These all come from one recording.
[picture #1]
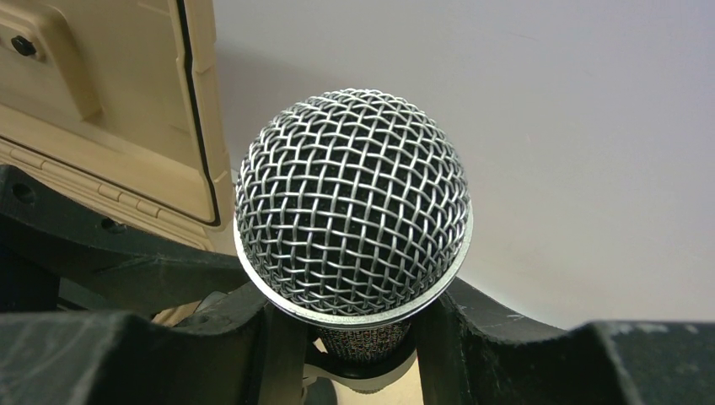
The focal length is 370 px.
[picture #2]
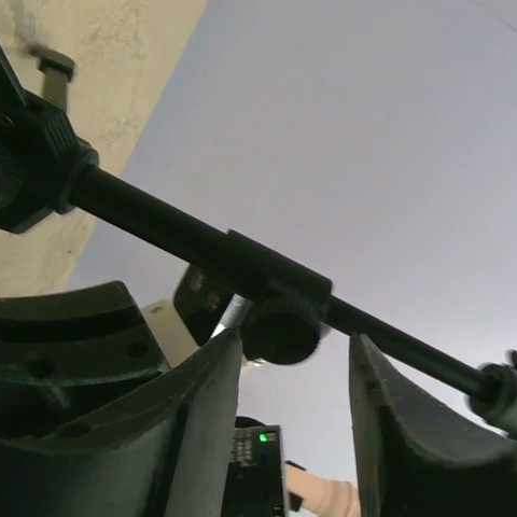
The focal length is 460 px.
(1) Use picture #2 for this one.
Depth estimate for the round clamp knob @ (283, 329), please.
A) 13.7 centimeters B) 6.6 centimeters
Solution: A) 13.7 centimeters
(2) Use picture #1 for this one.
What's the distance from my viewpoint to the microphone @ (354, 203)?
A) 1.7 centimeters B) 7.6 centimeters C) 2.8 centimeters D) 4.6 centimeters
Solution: B) 7.6 centimeters
